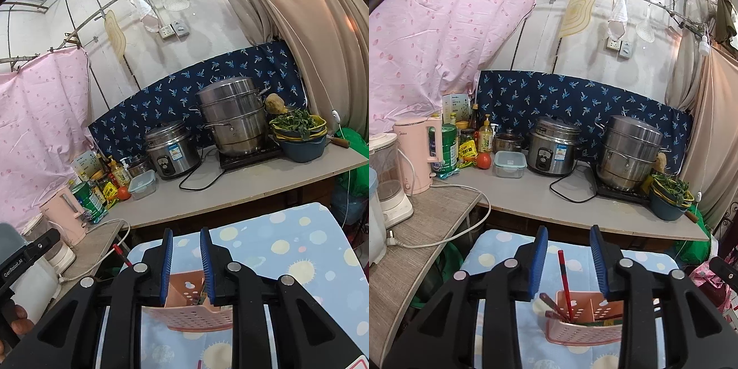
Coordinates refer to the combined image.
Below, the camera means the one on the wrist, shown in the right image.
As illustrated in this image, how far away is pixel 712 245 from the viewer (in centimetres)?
73.6

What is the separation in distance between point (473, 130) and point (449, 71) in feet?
1.208

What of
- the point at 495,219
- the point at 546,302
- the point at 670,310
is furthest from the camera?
the point at 495,219

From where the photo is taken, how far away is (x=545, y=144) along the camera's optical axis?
774 millimetres

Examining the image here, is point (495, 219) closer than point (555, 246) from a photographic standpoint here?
No

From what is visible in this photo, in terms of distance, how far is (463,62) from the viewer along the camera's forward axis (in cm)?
66.3

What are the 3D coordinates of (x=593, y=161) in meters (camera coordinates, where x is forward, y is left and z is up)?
(1.131, -0.265, 0.156)

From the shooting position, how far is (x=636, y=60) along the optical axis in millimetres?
854

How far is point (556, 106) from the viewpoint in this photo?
0.959 meters

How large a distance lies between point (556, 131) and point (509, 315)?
2.524ft

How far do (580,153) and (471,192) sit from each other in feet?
2.465

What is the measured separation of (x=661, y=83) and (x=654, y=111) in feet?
0.919

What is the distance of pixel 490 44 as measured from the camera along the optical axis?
0.742m

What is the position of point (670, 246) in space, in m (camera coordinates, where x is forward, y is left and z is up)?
(0.762, -0.637, -0.344)

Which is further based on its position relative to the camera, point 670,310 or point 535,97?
point 535,97

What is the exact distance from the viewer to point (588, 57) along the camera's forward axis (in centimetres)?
89.1

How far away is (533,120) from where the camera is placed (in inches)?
40.45
